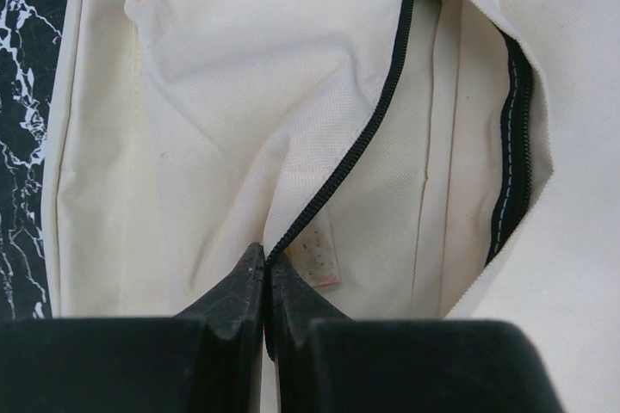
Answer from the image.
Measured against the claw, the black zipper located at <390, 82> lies right.
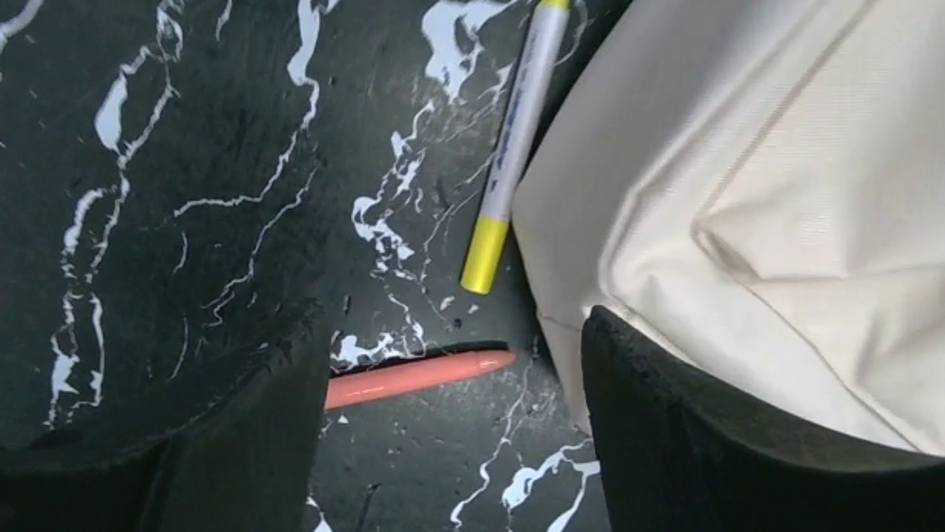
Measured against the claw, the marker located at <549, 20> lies right.
